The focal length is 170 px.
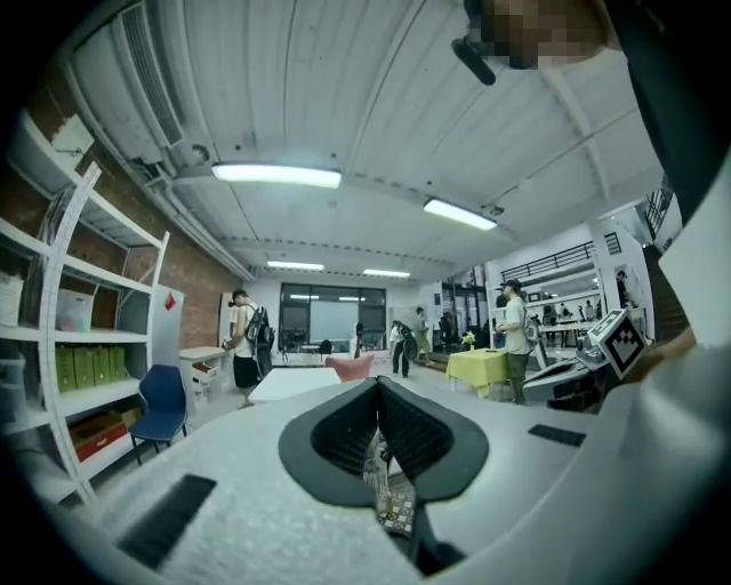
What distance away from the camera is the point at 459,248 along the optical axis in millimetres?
3583

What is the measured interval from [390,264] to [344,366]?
9.490ft

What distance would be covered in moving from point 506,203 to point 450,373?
2658 millimetres

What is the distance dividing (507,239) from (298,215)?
12.196ft

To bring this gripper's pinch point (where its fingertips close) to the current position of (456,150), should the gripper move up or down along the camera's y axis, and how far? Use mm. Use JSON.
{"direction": "up", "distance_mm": 1511}

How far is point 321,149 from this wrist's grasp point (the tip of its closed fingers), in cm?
203.6

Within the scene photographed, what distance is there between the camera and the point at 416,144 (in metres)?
1.360

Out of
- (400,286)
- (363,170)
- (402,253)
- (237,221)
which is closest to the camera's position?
(363,170)

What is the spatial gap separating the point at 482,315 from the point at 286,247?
625.3cm

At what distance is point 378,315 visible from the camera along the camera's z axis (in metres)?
5.524

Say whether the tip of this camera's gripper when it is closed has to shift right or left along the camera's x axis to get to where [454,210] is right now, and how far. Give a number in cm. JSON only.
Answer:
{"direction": "right", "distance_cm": 95.5}

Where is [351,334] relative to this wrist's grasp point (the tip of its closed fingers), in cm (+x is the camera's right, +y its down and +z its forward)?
(-68.6, 124.0, 515.1)

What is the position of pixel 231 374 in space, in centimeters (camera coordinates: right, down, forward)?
(-264.9, 152.6, 251.8)

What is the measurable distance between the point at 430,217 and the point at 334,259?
256.0 cm

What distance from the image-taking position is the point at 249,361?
5.368 feet

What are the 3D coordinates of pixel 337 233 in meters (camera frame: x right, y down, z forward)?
(-0.653, -1.090, 3.048)

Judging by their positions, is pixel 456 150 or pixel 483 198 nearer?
pixel 456 150

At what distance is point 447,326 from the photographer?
17.366 feet

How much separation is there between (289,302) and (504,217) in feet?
18.002

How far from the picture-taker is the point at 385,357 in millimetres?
5267

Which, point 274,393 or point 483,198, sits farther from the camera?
point 483,198

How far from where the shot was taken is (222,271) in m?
3.102

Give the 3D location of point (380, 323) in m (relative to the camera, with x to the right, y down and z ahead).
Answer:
(0.254, 1.008, 5.506)

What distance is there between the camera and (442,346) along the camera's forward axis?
5.429 m

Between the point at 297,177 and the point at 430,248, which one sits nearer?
the point at 297,177

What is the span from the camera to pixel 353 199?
2.179 m

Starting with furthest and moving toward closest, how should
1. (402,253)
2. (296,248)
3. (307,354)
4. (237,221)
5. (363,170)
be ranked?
(307,354), (402,253), (296,248), (237,221), (363,170)
